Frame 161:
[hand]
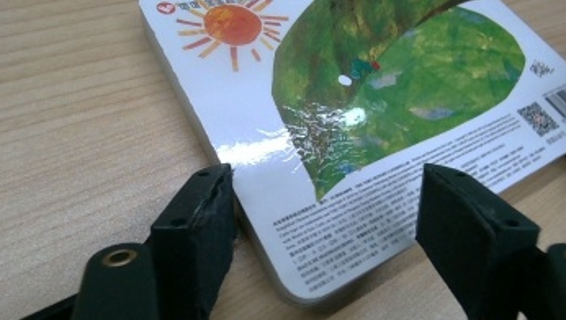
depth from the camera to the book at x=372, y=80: It's roughly 12.7 centimetres from the lens.
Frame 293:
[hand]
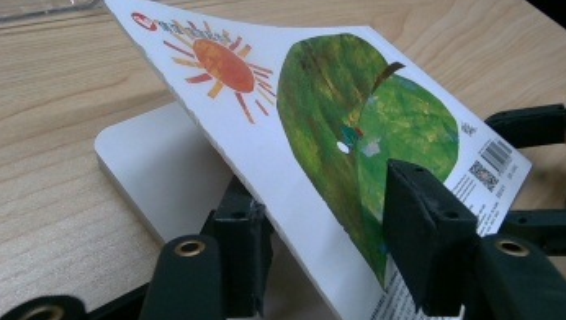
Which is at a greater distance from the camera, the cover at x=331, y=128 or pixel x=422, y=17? Looks like pixel x=422, y=17.
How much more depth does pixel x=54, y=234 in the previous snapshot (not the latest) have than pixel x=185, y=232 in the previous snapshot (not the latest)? That's about 3.4 centimetres.
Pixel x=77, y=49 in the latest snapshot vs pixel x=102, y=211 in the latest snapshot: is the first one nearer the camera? No.
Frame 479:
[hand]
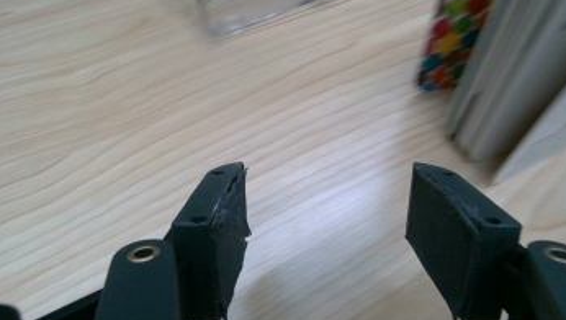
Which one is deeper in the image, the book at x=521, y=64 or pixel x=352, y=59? I think pixel x=352, y=59.
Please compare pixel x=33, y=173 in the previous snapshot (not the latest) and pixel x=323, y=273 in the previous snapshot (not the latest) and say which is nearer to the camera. The nearer one is pixel x=323, y=273 in the previous snapshot (not the latest).
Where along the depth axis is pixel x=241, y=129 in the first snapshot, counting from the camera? The camera is 10.6 centimetres from pixel x=241, y=129 in the first snapshot.
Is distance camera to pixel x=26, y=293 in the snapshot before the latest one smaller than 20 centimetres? Yes.
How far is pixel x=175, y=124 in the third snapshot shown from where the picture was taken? That's 16.6 centimetres.
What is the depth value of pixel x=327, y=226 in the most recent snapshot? It's 13.1 centimetres away.
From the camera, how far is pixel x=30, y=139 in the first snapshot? The camera is 11.1 centimetres from pixel x=30, y=139 in the first snapshot.
